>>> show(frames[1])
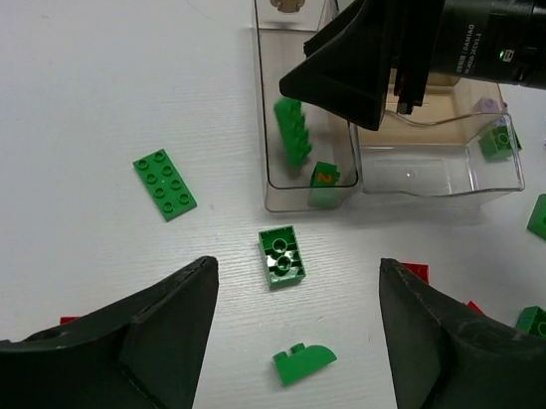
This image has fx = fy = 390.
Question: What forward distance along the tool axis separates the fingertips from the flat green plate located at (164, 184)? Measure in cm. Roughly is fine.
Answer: 17

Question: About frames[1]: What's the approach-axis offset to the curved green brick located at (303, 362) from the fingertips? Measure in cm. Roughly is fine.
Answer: 3

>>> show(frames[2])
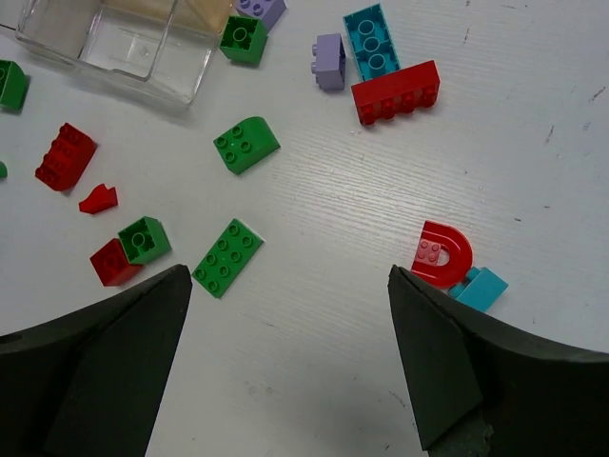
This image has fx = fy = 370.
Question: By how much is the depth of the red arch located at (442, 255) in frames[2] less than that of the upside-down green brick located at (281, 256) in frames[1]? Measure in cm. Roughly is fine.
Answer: 6

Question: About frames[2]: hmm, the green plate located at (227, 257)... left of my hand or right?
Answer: left

